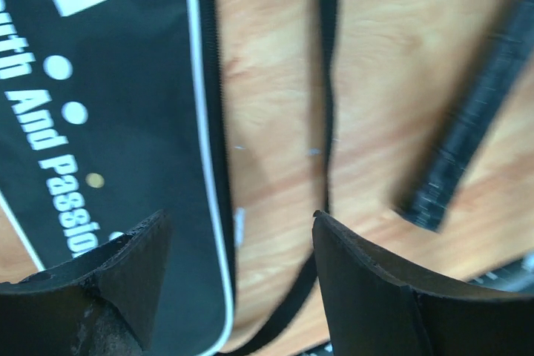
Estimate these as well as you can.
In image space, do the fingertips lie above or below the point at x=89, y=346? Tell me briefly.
The fingertips appear above the point at x=89, y=346 in the image.
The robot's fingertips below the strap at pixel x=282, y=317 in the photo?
No.
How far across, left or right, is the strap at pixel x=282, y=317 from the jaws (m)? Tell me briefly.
Roughly 0.028 metres to the right for the strap at pixel x=282, y=317.
